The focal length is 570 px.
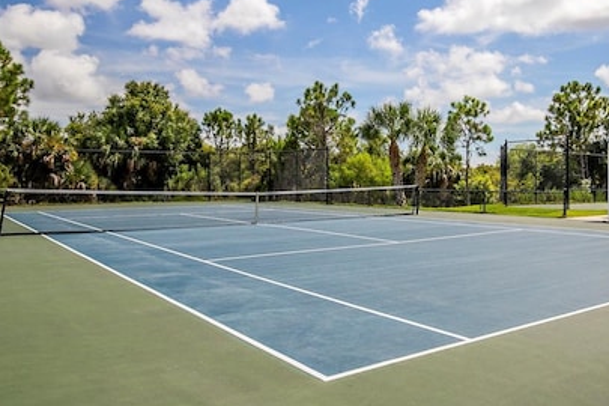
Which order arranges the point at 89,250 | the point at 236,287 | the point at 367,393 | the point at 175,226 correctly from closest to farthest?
the point at 367,393
the point at 236,287
the point at 89,250
the point at 175,226

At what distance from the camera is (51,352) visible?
4.81 m

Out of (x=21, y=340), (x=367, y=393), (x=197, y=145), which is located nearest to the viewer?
(x=367, y=393)

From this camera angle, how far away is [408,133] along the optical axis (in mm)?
29402

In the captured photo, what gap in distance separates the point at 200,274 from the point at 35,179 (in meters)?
22.7

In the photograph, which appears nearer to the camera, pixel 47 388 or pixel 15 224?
pixel 47 388

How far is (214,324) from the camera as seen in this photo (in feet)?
18.1

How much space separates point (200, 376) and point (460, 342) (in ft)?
6.87

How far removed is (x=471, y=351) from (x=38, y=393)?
3074 millimetres

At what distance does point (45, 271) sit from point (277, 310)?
4.58 metres

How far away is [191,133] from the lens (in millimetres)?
36818

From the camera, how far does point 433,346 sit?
15.1ft

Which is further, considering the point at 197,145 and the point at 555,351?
the point at 197,145

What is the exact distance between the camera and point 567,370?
396cm

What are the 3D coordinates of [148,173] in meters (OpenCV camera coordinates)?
(-8.50, -1.64, 32.17)

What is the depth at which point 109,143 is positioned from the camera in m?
30.9

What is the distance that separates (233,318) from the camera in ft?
18.8

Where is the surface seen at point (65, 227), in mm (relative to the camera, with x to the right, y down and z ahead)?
(-6454, 651, 16256)

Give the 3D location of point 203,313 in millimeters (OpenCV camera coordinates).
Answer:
(-1002, 1110, 5940)

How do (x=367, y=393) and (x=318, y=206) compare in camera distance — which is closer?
(x=367, y=393)

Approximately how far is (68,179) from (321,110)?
53.2 feet

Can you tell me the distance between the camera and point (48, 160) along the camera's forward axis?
2757cm

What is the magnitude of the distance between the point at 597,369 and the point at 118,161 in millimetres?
29370
